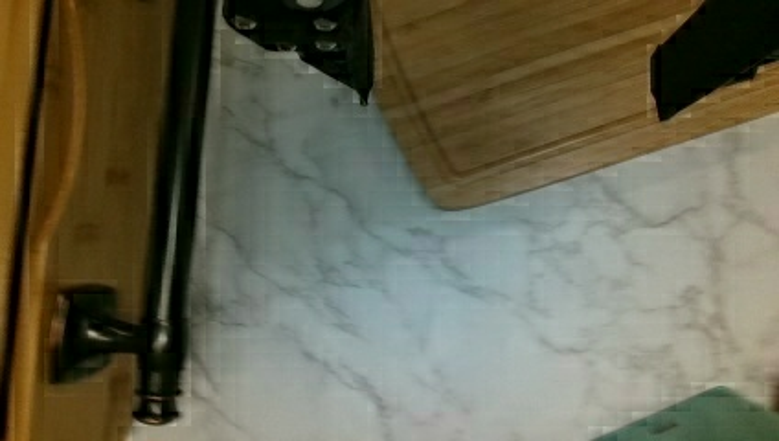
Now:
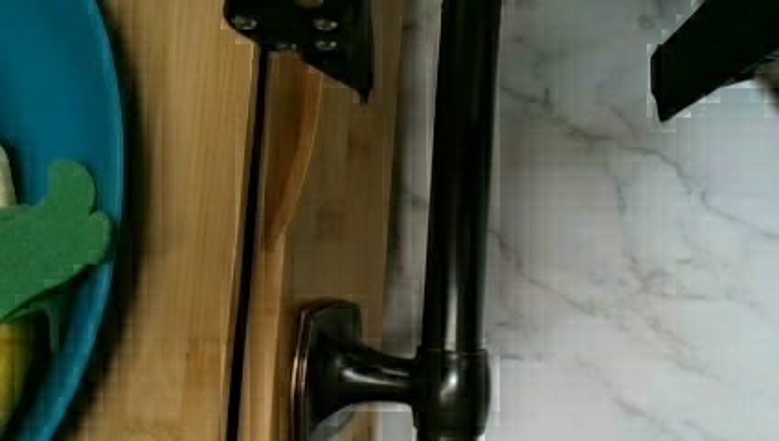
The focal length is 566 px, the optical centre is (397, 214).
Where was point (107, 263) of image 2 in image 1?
out of view
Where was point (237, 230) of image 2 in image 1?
[12, 242]
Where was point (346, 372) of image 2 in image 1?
[91, 333]
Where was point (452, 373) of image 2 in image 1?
[161, 334]
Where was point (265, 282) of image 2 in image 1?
[32, 275]
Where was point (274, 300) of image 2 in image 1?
[38, 287]
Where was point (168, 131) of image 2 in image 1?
out of view
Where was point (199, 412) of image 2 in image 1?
out of view
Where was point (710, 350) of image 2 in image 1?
[358, 318]
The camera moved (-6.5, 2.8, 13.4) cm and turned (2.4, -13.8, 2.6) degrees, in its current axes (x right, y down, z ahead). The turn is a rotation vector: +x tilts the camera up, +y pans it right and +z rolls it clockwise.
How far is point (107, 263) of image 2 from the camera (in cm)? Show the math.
Same point in image 1: out of view, so can't triangulate
Estimated depth: about 16.8 cm
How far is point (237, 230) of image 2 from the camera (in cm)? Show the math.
Same point in image 1: (12, 242)
Lens distortion: small
Corrected for the turn = (12, 242) rotated by (-2.4, 13.8, -2.6) degrees = (187, 274)
Parallax in x = 187 - 237 = -50 px
Pixels from centre = 187 - 397 = -210 px
Depth = (focal length * move right - pixels from centre * move ahead) / parallax = (566 * (-6.5) - (-210) * 13.4) / (-50) = (-3679 - (-2814)) / (-50) = -865 / (-50) = 17.3 cm
